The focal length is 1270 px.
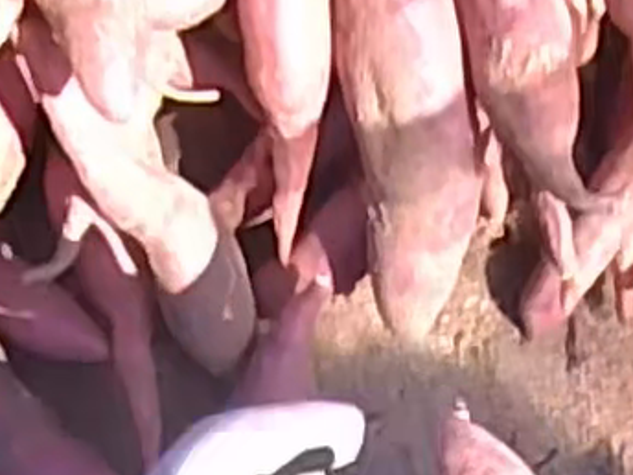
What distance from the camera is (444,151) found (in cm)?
50.0

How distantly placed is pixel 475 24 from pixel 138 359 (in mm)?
203

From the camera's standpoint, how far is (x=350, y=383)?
59.7 centimetres

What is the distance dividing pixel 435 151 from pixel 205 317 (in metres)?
0.12

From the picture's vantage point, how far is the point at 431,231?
51.3 centimetres

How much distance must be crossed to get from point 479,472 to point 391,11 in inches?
9.12

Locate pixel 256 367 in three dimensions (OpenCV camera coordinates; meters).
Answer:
(-0.026, 0.056, 0.556)

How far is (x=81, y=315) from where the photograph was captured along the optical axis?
56.9 cm

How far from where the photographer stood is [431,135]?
0.50 meters

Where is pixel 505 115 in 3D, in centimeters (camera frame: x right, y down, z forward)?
(7.2, -4.7, 48.4)

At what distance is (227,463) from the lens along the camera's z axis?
32.4cm

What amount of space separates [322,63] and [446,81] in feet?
0.18

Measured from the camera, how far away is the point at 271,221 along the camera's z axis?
1.854ft

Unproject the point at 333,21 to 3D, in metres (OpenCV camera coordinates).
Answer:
(0.007, -0.088, 0.519)

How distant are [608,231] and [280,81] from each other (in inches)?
6.79

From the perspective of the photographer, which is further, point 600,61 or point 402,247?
point 600,61

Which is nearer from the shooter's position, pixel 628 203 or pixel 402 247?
pixel 402 247

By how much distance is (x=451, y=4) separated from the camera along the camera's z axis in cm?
51.1

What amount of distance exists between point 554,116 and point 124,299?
20.2cm

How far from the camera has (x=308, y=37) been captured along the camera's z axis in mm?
515

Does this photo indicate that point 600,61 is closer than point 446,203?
No
